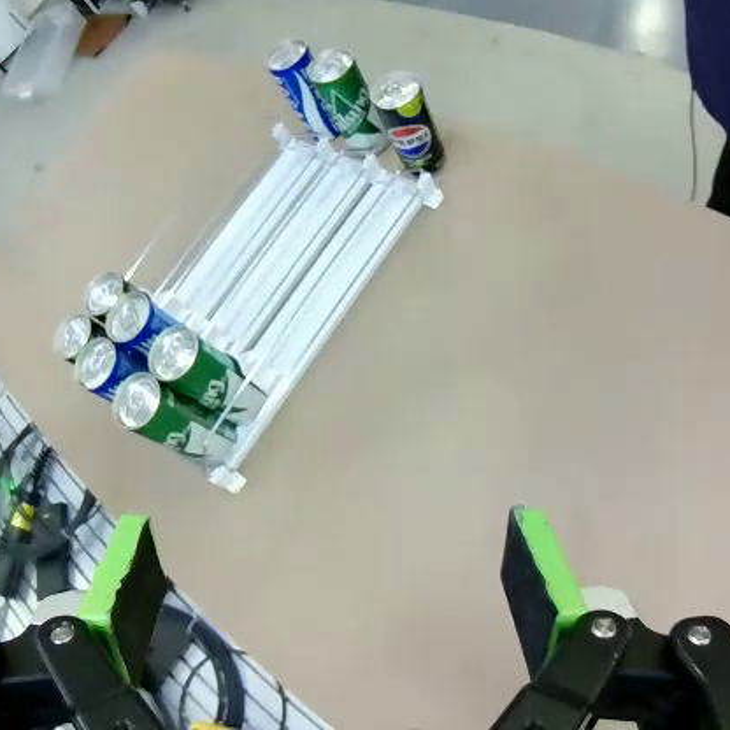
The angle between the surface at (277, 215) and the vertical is 88 deg.
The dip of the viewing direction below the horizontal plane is 61 deg.
